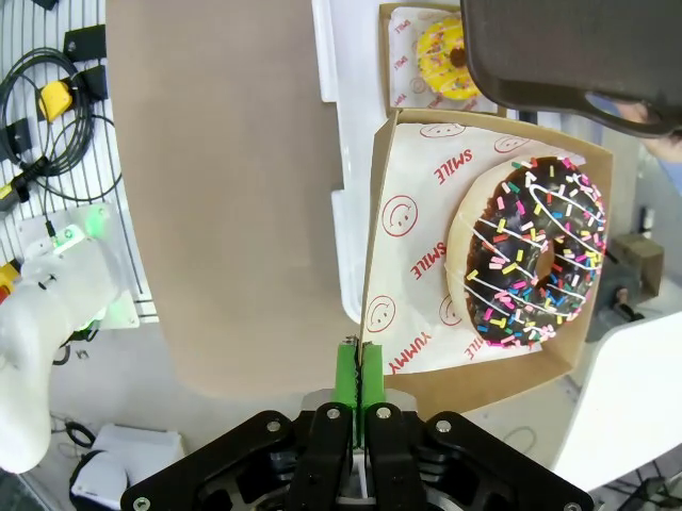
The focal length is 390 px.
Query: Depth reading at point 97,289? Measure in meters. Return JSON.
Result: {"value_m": 0.568}
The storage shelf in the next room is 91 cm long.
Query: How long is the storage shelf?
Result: The storage shelf is 91 cm long.
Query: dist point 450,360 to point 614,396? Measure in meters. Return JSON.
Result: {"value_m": 0.780}
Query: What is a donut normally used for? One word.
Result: Eating
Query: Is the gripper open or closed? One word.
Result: Closed
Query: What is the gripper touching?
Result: The gripper's green fingers appear to be pinching the edge of a cardboard box.
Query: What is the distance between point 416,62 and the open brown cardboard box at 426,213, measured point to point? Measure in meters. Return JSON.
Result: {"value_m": 0.308}
